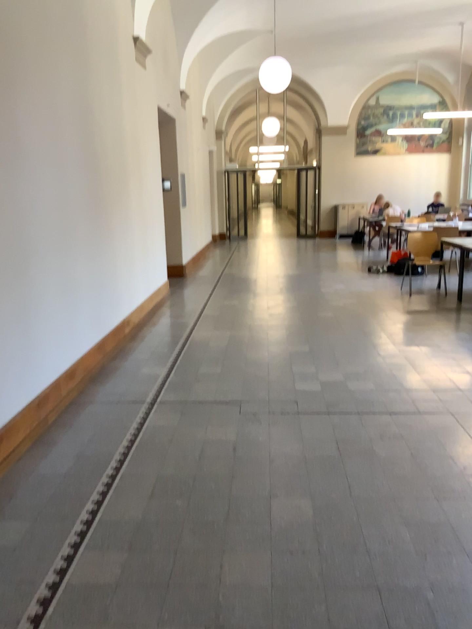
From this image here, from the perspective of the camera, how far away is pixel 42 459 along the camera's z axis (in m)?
3.04

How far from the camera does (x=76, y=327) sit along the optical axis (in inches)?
161

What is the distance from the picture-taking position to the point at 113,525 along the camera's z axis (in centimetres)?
241

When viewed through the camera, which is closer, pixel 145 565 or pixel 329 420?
pixel 145 565

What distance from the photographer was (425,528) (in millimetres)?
2332

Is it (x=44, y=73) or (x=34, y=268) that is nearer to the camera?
(x=34, y=268)

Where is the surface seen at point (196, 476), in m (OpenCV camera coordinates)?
(-0.20, 0.90, 2.81)

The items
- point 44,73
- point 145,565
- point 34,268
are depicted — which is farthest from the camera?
point 44,73

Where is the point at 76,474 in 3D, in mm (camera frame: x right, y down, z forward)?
(-860, 903, 2852)

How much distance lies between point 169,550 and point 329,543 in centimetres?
68

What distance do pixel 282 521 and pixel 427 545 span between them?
24.6 inches

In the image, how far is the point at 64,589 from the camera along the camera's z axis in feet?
6.65

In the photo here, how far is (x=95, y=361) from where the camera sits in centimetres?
456

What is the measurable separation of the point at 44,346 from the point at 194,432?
45.5 inches

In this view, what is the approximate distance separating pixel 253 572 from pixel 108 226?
364 cm

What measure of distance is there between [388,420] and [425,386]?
0.74 m

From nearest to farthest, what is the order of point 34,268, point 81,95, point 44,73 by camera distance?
point 34,268, point 44,73, point 81,95

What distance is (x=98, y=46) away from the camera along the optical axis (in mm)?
4730

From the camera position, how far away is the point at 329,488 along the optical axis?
8.71ft

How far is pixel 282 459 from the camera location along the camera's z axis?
2.96 meters

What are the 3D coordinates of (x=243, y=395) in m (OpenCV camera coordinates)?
(0.06, 0.65, 3.92)

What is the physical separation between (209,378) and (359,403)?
1237 mm
